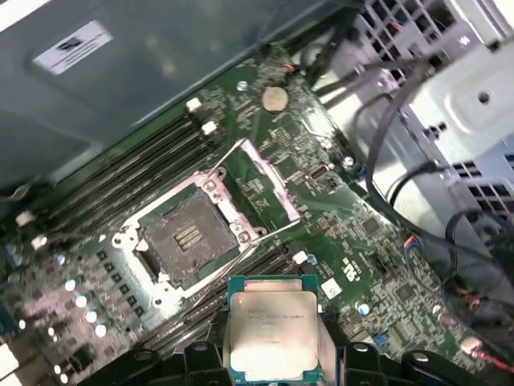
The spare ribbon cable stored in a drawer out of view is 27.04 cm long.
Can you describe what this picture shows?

A black gripper holds a processor above a green motherboard with an open socket, inside a metal computer case with dark cables on the right.

will need to grip the coin cell battery located at <276, 98>, how wide is it
Answer in mm. No need to be exact. Say it as you would aloud.

twenty-one millimetres

Taking depth into account, what's the distance between the CPU socket located at <187, 237> and the coin cell battery located at <276, 98>? Answer in mm. No need to be exact. Say it as you would aloud.

one hundred twenty-five millimetres

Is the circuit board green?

Yes, the circuit board is green.

Tell me the distance from the viewpoint to the coin cell battery located at <276, 98>. Answer in mm. No need to be exact. Say it as you would aloud.

two hundred forty millimetres

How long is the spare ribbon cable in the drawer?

The spare ribbon cable is 27.04 cm long.

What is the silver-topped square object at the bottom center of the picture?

It is a computer processor.

